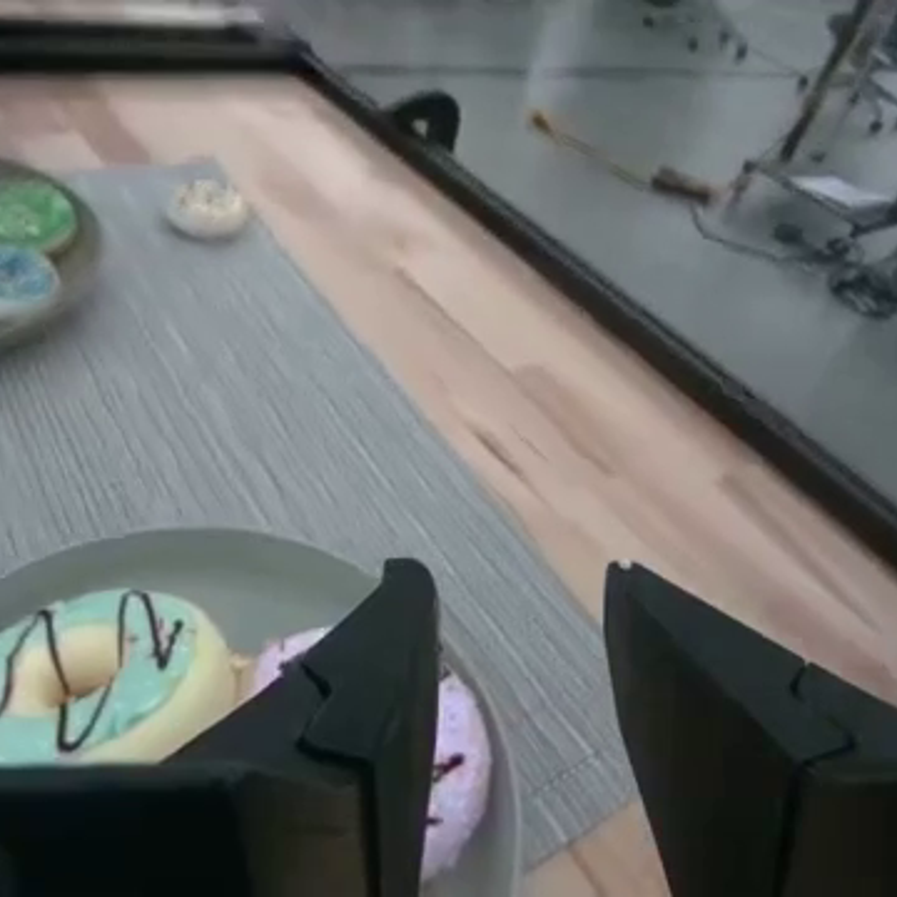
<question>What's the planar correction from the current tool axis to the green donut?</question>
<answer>Shift it 0.232 meters to the left and 0.024 meters up.</answer>
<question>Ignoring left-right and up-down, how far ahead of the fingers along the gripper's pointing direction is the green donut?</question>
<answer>The green donut is 0.347 meters ahead.</answer>
